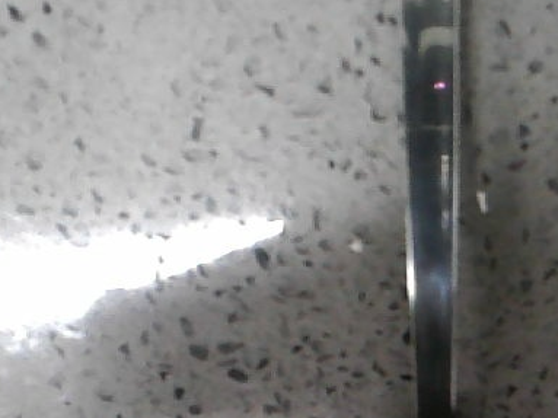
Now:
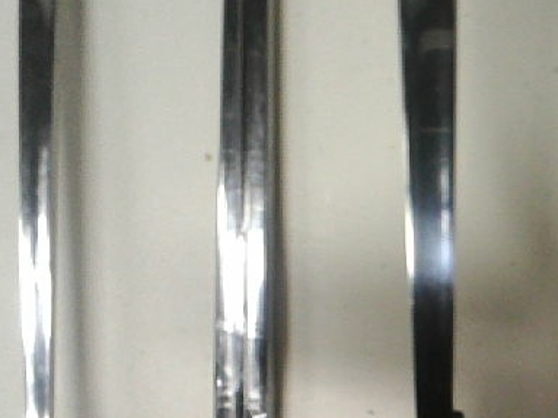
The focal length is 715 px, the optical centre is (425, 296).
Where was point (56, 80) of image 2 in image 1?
out of view
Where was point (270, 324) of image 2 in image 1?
out of view
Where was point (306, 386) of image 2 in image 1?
out of view
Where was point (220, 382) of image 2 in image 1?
out of view
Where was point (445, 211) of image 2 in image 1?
moved
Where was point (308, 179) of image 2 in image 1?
out of view
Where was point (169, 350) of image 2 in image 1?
out of view
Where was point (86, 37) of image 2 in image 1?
out of view
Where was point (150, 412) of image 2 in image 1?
out of view
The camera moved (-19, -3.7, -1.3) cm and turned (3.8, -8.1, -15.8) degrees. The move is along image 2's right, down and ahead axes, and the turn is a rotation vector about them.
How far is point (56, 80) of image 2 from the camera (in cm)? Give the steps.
Match in image 1: out of view, so can't triangulate
Estimated depth ≈ 14.1 cm
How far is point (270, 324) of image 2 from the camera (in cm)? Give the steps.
Match in image 1: out of view, so can't triangulate
Estimated depth ≈ 14.7 cm
